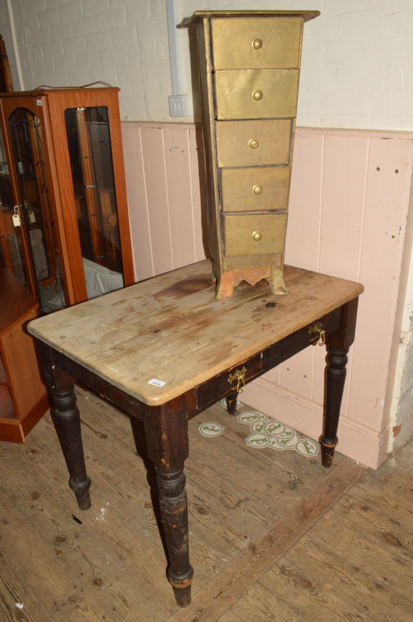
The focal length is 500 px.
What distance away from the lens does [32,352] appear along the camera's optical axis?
2340mm

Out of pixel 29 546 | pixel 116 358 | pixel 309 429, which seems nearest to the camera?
pixel 116 358

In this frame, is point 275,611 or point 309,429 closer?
point 275,611

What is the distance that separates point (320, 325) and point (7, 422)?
1485mm

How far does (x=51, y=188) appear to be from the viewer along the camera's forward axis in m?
2.31

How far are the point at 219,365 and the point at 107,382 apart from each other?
0.34 m

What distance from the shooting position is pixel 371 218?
5.69 ft

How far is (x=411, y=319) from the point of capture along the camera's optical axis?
1828mm

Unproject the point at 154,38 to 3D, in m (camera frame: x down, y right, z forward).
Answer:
(-1.24, -0.24, 2.26)

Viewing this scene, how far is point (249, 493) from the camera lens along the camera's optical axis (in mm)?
1928

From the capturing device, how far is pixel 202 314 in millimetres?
1574

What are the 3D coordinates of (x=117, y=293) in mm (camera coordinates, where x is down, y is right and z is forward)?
(-61, -315, 1764)

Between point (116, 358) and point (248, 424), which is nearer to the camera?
point (116, 358)

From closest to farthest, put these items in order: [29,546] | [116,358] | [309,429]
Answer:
[116,358], [29,546], [309,429]

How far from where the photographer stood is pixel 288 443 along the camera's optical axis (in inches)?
86.0

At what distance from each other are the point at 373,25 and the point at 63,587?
203cm

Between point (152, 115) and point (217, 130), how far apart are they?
42.1 inches

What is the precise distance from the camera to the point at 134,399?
1.29 meters

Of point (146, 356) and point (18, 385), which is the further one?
point (18, 385)

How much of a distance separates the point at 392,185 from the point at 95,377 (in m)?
1.13

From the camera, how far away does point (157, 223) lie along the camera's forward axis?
8.39ft

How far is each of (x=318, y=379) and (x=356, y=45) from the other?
1270mm

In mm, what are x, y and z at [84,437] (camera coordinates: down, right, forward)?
(583, -562, 2289)
